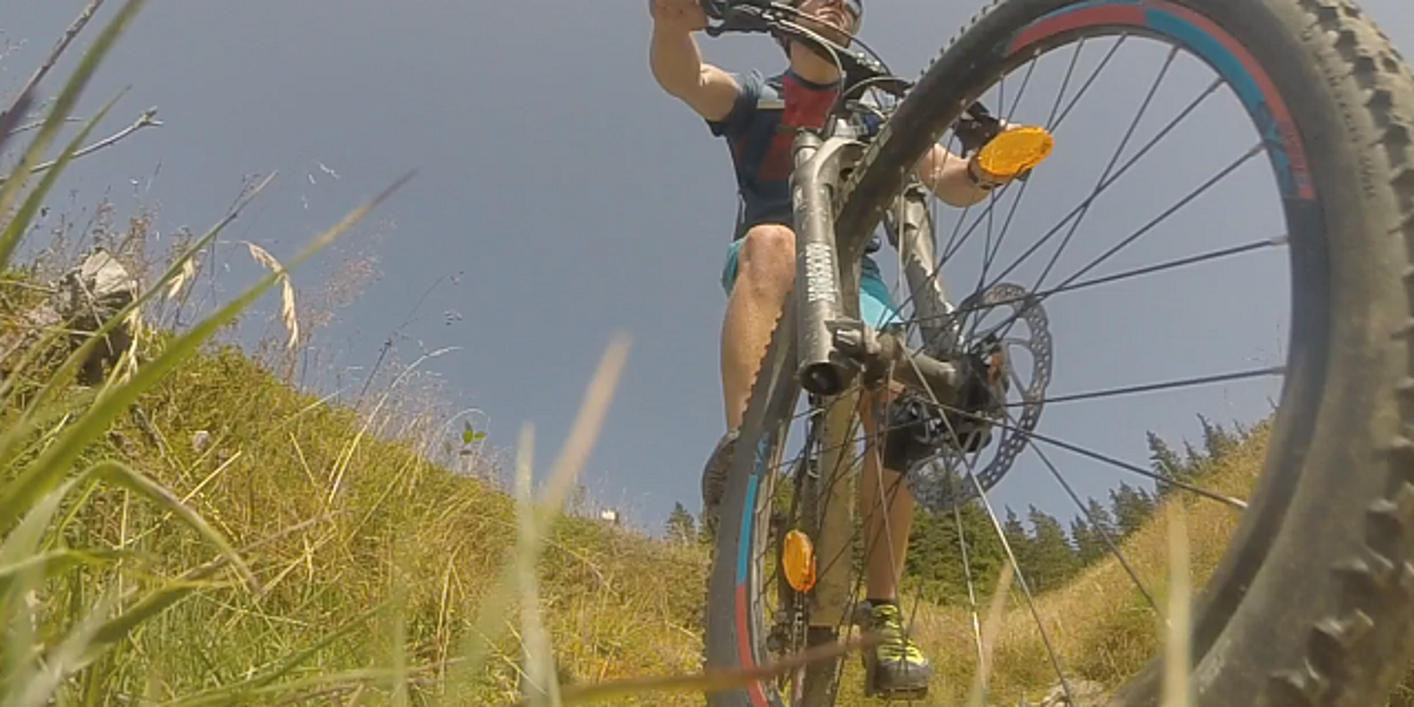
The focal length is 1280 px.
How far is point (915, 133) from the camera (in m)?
1.625
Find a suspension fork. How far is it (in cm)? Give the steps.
Location: (822, 257)
Opposite edges: (822, 396), (834, 118)
Size in the image = sqrt((834 - 822)**2 + (396 - 118)**2) = 278 px
Actual size ~ 34.3 cm
Depth = focal length * actual size / size in the image = 1280 * 34.3 / 278 = 157.9 cm
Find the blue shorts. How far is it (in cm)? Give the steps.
Location: (869, 288)
Opposite edges: (727, 261), (898, 308)
Size in the image = sqrt((898 - 727)**2 + (308 - 261)**2) = 177 px
Actual size ~ 28.1 cm
Depth = focal length * actual size / size in the image = 1280 * 28.1 / 177 = 203.2 cm
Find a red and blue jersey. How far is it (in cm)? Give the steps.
Location: (772, 142)
Opposite edges: (741, 237), (781, 74)
Size in the image = sqrt((781 - 741)**2 + (237 - 74)**2) = 168 px
Actual size ~ 30.2 cm
Depth = focal length * actual size / size in the image = 1280 * 30.2 / 168 = 230.1 cm
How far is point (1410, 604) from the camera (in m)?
0.927
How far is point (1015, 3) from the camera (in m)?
1.413
